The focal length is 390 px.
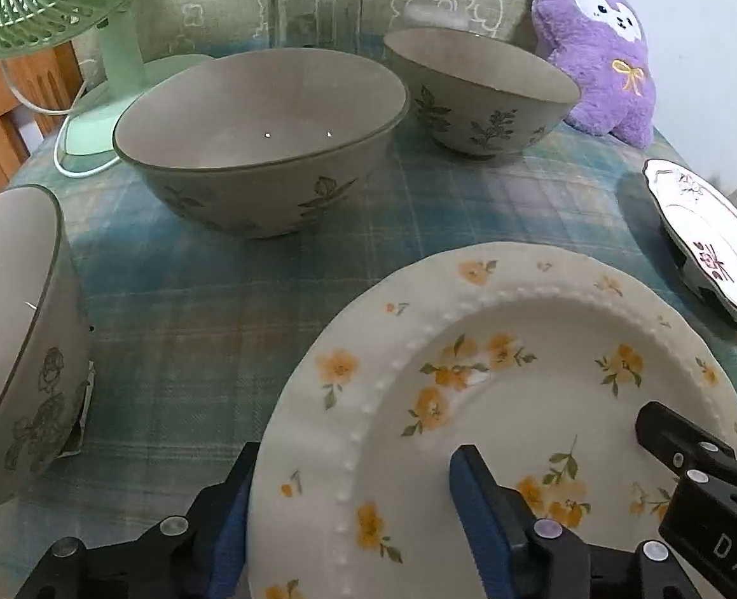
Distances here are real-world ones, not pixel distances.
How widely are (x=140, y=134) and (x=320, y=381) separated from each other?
0.131 metres

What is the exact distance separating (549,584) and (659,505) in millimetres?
105

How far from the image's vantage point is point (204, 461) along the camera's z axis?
121 millimetres

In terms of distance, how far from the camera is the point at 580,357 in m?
0.139

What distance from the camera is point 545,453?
0.124m

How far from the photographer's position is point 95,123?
237mm

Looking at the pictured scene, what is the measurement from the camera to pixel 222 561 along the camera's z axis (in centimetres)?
6.5

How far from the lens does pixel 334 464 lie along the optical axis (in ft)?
0.311

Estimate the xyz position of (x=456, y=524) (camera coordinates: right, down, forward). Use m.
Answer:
(0.029, 0.070, 0.107)

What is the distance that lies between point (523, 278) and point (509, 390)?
0.042 meters

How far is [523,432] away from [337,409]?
0.071m

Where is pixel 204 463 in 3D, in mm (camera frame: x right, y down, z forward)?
(-58, 57, 121)

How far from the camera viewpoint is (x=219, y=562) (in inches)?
2.50

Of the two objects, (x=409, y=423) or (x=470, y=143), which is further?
(x=470, y=143)

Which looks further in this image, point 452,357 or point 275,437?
point 452,357

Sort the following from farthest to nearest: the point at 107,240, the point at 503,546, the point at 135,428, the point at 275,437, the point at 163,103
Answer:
the point at 107,240, the point at 163,103, the point at 135,428, the point at 275,437, the point at 503,546

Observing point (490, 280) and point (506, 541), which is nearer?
point (506, 541)

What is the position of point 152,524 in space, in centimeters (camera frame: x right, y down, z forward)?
(-7.6, 7.6, 10.4)

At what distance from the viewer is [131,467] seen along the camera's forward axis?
4.56 inches

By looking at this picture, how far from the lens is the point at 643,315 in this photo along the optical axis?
0.441 feet

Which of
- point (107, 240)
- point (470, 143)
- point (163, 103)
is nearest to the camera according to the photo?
point (163, 103)

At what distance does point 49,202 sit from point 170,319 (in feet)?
0.254

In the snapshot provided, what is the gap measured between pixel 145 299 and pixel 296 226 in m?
0.079
